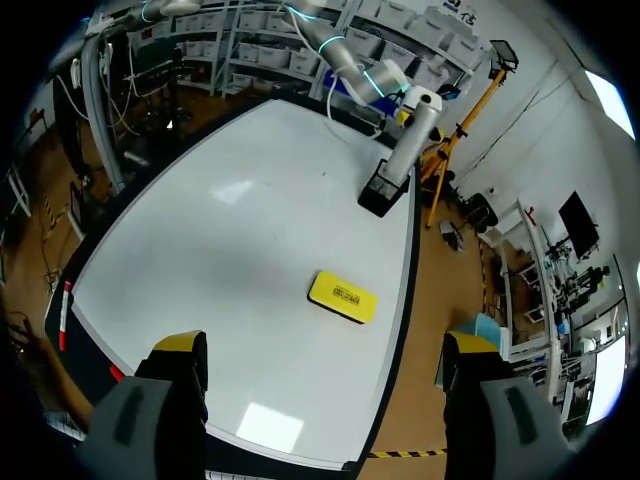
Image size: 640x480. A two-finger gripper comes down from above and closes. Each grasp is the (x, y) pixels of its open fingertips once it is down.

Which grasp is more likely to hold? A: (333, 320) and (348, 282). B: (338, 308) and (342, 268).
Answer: A

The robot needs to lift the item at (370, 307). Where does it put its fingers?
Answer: [[338, 326], [347, 278]]

